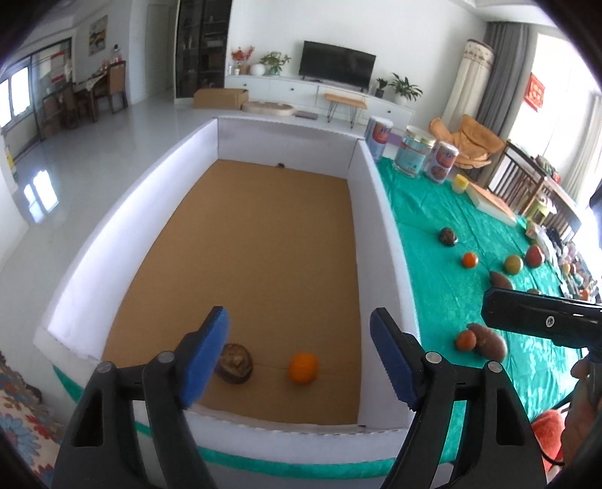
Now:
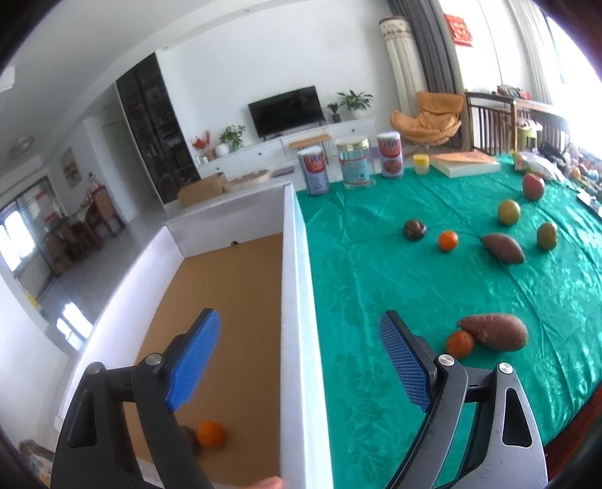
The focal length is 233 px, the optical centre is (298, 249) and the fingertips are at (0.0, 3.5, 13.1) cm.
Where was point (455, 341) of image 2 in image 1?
[466, 336]
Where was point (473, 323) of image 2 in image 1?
[479, 329]
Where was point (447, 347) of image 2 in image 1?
[458, 339]
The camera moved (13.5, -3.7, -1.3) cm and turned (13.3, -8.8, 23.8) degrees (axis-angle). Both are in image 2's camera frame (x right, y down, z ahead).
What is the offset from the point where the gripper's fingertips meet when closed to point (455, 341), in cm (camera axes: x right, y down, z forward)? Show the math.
Same point in image 1: (466, 336)
Lens distortion: too large to triangulate
Depth by eye: about 18.3 cm
Right of the camera: about 16.1 cm
Down from the camera: about 9.4 cm
From the fingertips = (right, down, depth) - fingertips = (16.1, 9.4, 18.3) - (0.0, 3.5, 13.1) = (16.1, 5.9, 5.2) cm
Between the fingers? no
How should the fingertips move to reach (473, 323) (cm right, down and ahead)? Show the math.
Same point in image 1: (479, 329)
Lens distortion: too large to triangulate
Depth by eye: about 18.6 cm
Right of the camera: about 18.6 cm
Down from the camera: about 7.9 cm
From the fingertips = (right, down, depth) - fingertips = (18.6, 7.9, 18.6) - (0.0, 3.5, 13.1) = (18.6, 4.4, 5.5) cm
Between the fingers? no
